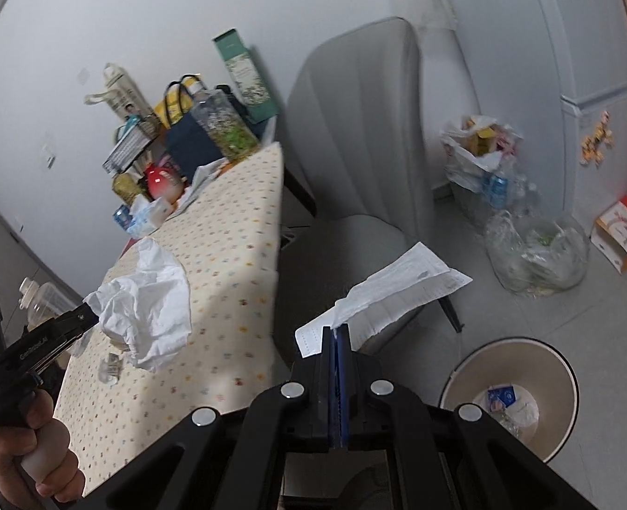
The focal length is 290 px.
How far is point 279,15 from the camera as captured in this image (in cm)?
70.9

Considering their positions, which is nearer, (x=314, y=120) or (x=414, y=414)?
(x=414, y=414)

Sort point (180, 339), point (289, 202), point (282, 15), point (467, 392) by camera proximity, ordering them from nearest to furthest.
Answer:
point (180, 339)
point (467, 392)
point (282, 15)
point (289, 202)

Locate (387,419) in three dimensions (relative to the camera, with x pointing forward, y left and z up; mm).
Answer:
(67, -20, -45)

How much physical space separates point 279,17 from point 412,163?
79.6cm

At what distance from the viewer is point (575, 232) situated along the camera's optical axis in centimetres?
52.6

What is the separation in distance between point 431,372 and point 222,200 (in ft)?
2.544

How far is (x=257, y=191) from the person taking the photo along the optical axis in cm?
46.1

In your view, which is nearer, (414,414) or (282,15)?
(414,414)

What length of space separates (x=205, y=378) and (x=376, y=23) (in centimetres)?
60.7

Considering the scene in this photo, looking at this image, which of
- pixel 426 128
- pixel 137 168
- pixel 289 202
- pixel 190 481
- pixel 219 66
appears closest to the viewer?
pixel 190 481

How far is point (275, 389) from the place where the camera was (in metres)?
0.077

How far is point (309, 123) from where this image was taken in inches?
26.48

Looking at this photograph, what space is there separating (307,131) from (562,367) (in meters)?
0.754

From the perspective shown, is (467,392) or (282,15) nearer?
(467,392)

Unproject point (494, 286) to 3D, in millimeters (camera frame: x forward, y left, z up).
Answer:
(855, -634, -109)

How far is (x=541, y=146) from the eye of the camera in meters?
0.643

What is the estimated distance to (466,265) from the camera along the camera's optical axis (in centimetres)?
97.4

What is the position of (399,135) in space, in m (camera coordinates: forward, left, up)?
(0.359, -0.117, 0.166)

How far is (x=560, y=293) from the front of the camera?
0.682 meters

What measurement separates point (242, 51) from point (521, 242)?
105.7 cm

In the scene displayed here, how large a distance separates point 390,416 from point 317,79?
0.706 m

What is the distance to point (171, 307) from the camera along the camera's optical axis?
190 millimetres
